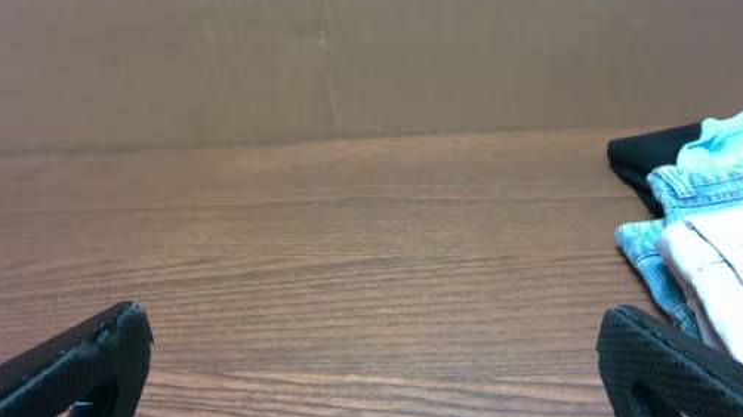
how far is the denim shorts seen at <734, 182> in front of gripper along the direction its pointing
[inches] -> 9.9 in
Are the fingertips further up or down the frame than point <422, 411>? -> up
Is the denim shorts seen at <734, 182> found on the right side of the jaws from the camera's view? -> yes
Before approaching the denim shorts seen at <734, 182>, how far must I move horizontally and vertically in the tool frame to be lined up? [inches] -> 10.8 in right and 3.9 in down
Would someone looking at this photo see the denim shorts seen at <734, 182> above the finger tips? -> yes
